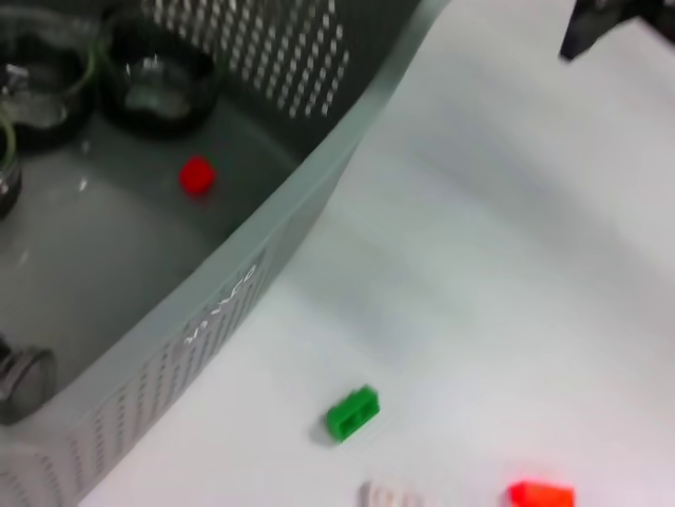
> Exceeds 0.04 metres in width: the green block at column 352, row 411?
Nope
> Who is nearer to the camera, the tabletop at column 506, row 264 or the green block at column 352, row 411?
The green block, I think.
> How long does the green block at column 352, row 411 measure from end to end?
Somewhere around 3.5 centimetres.
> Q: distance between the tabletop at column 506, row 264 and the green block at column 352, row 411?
My estimate is 17.3 centimetres.
